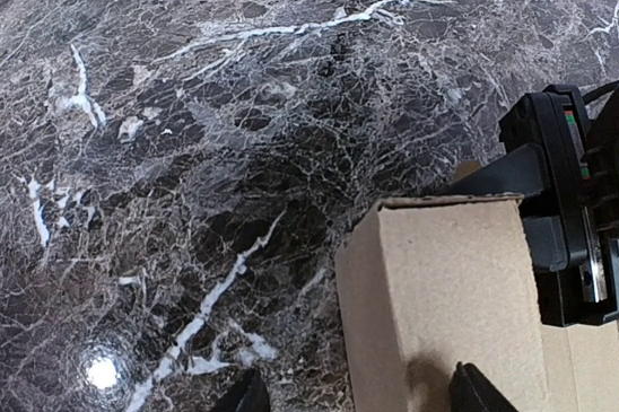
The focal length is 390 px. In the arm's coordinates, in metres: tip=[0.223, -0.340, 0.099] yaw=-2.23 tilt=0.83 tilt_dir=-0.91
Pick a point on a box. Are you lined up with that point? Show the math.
Box: at (435, 280)
Where the gripper would land if lowered vertically: (311, 360)
Offset right in the picture ~ 0.021 m
Offset up in the picture ~ 0.029 m
Picture right, in the arm's axes = (cos(yaw), sin(yaw)) = (cos(-2.23), sin(-2.23)) = (-0.612, -0.790)
Picture up, in the arm's axes = (-sin(yaw), cos(yaw)) = (0.790, -0.612)
Move = offset right * picture right + offset up * picture up = 0.021 * (-0.612, -0.790) + 0.029 * (0.790, -0.612) = (0.010, -0.034) m
Goal = tip + move = (0.223, -0.340) + (0.010, -0.034) = (0.233, -0.374) m
Length of the move = sqrt(0.010**2 + (-0.034)**2) = 0.035 m
Lined up (within 0.02 m)? 0.035 >= 0.02, so no
